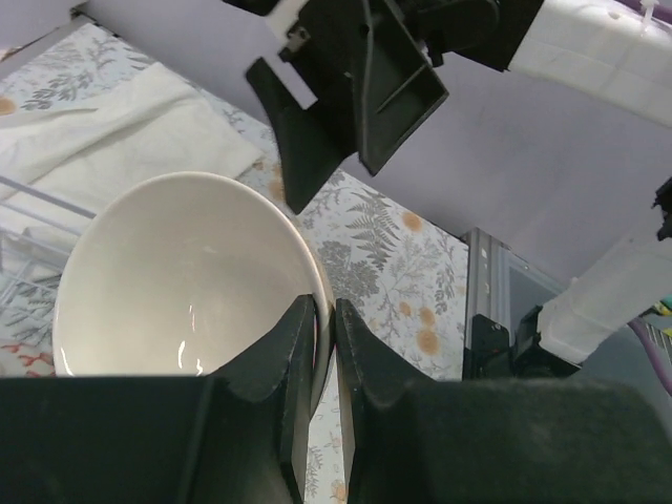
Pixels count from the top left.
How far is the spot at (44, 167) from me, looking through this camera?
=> ~17 inches
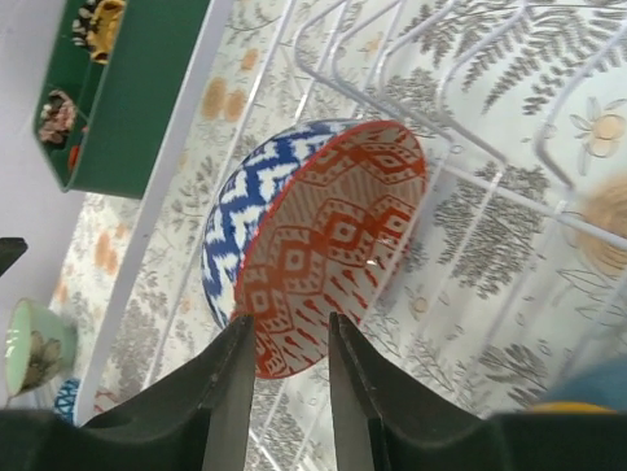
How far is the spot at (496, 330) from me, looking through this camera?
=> ~9 inches
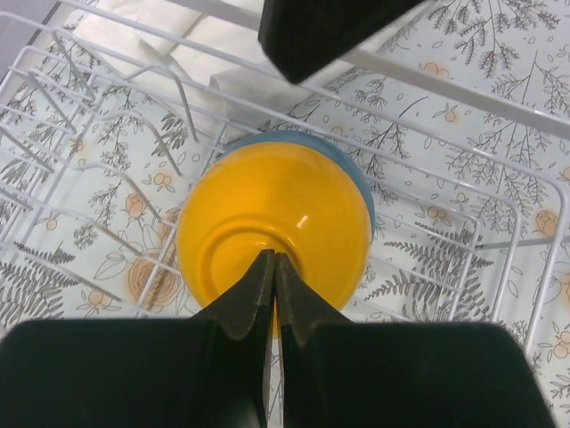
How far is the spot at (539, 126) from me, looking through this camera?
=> ~6 inches
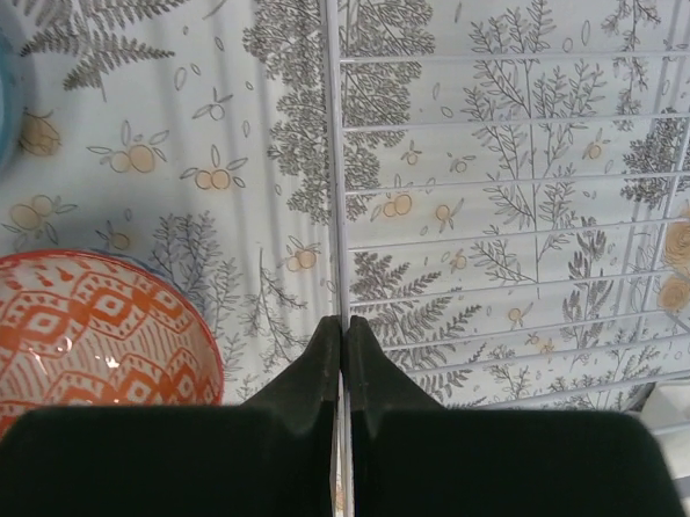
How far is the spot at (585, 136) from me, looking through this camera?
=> ~10 inches
